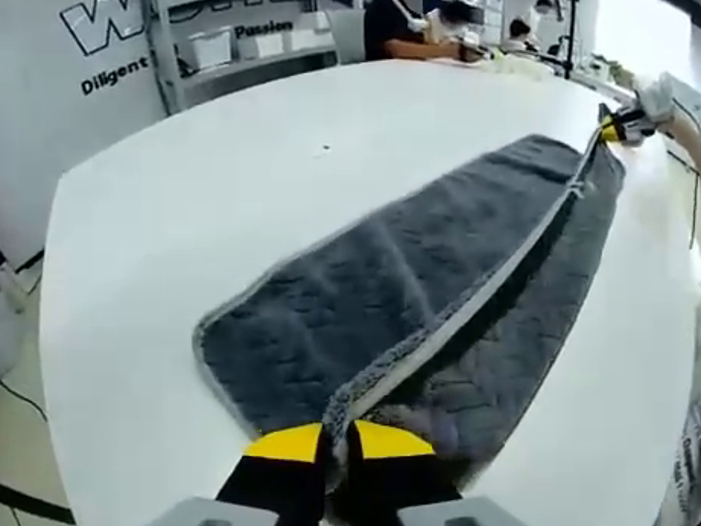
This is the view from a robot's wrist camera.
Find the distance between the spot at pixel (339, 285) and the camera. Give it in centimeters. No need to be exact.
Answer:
~26 centimeters
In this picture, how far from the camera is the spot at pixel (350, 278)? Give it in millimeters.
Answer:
~269 millimeters
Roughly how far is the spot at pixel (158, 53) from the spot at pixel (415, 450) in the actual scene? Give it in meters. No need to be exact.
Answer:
~2.69 meters
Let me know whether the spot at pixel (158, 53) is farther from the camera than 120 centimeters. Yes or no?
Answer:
yes
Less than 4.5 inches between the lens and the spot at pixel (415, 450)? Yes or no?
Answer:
yes
